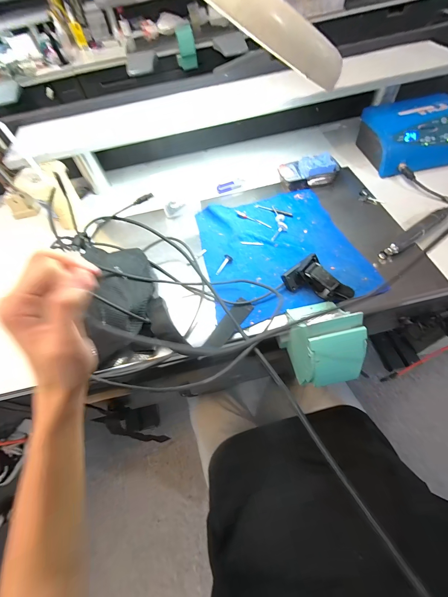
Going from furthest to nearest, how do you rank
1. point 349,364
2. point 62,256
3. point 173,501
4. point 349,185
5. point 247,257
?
point 173,501 > point 349,185 > point 247,257 > point 349,364 > point 62,256

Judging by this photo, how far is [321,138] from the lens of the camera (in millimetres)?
692

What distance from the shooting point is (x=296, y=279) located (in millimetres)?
418

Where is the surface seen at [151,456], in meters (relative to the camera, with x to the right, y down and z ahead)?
(-0.287, 0.625, 0.992)

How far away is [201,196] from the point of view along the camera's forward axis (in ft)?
1.901

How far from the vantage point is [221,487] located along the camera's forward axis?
45.7 centimetres

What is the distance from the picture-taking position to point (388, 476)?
1.453ft

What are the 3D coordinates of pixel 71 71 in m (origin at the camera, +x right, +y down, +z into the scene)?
(-0.780, -1.167, 1.283)

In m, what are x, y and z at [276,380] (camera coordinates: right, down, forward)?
(0.051, 0.079, 0.242)

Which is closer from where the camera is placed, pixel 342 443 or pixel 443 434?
pixel 342 443

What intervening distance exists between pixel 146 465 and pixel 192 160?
109.8cm

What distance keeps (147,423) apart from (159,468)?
0.170m

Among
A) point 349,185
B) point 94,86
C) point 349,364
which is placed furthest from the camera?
point 94,86

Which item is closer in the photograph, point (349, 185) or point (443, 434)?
point (349, 185)

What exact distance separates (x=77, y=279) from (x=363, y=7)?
2285mm

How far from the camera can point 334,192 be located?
22.98 inches

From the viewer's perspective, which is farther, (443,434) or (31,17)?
(31,17)

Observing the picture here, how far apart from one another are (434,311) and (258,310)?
421mm

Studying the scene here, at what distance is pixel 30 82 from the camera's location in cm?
125.9

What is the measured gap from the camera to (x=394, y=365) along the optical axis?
1.128 metres

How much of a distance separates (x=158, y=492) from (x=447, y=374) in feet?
4.181

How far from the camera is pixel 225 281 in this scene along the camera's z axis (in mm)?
451

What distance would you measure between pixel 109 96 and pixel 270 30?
150.9cm
